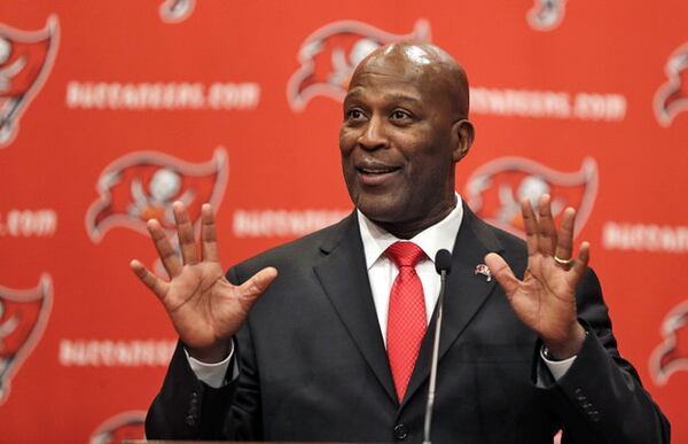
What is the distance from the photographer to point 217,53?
8.02 meters

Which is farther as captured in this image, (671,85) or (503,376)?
(671,85)

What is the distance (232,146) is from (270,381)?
245 centimetres

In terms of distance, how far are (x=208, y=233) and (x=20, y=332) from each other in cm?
270

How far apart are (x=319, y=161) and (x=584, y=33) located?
3.11ft

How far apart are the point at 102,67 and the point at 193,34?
0.32 metres

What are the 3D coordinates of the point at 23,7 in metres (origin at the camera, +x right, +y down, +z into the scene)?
(-1.02, -0.68, 7.95)

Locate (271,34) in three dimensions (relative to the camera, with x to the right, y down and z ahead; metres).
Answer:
(-0.23, -0.60, 8.03)

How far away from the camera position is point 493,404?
18.1 ft

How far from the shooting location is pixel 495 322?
18.7 feet

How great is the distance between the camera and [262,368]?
223 inches

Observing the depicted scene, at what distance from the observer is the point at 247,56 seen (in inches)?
316

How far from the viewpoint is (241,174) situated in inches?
315

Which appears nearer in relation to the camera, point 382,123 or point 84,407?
point 382,123

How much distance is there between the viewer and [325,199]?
8.02m

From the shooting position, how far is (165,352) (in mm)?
7988

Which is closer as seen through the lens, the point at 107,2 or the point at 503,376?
the point at 503,376

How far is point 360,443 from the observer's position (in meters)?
5.48

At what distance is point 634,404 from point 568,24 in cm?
300

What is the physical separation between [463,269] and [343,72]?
2.22 m

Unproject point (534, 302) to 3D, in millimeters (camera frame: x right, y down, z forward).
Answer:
(395, 166, 5172)
